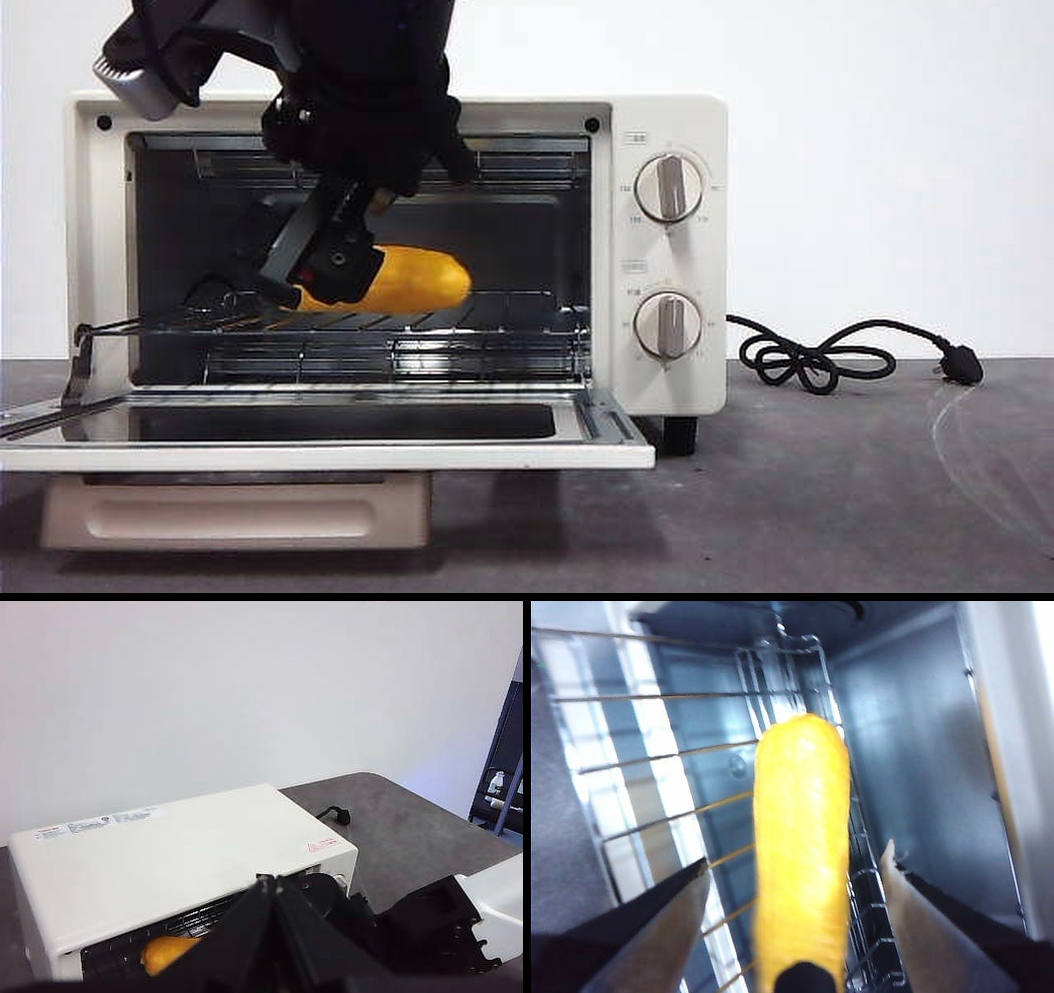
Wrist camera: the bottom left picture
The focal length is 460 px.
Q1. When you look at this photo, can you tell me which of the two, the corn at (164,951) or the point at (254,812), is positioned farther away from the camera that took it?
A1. That would be the point at (254,812).

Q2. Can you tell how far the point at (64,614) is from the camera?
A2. 72.3 centimetres or so.

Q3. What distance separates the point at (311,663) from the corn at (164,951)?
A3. ~75.5 centimetres

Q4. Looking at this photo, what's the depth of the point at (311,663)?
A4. I'd estimate 102.8 centimetres.

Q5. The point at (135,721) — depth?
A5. Approximately 86.6 centimetres.

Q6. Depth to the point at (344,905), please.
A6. Depth: 36.4 centimetres.

